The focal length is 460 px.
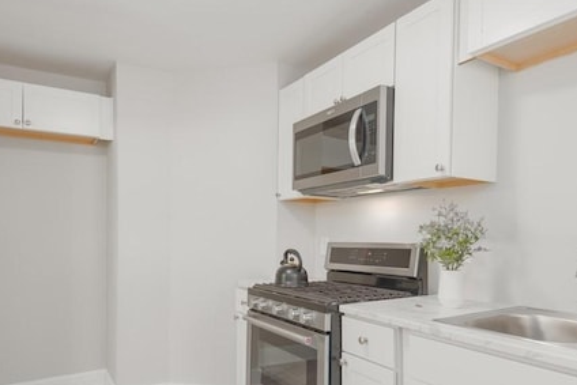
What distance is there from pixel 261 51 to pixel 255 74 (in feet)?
0.84

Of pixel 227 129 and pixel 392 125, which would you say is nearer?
pixel 392 125

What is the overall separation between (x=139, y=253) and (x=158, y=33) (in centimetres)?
151

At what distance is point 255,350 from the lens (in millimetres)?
2503

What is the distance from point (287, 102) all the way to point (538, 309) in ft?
6.54

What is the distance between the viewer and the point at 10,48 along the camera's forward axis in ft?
10.2

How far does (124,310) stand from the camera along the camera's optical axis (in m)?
3.25

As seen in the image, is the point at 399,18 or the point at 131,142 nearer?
the point at 399,18

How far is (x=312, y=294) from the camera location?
2186 millimetres

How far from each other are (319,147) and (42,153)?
2.20 metres

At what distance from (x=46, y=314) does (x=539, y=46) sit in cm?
357

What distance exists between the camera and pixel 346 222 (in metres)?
3.04

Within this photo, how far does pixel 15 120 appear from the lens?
315 cm

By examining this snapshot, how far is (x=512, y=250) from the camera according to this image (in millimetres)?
1993

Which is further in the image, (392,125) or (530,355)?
(392,125)

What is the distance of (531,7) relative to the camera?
1667 millimetres

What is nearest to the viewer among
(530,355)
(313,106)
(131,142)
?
(530,355)

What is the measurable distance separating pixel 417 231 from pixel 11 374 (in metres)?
3.05

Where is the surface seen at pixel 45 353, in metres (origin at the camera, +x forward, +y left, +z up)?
(3.41, 1.84, -1.22)

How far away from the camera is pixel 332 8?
257cm

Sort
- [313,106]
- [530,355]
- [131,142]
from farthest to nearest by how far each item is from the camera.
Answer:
[131,142]
[313,106]
[530,355]

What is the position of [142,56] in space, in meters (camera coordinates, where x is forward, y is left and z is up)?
(3.26, 1.01, 0.93)

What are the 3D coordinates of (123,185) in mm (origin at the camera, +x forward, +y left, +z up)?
(3317, 1185, 43)
